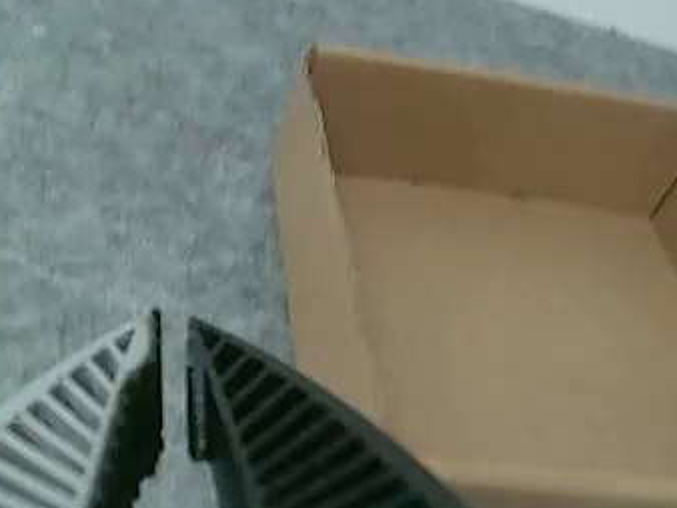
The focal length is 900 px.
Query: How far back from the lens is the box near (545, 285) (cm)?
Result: 38.1
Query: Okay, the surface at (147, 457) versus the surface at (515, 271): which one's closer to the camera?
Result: surface at (147, 457)
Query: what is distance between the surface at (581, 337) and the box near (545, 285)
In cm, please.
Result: 2.6
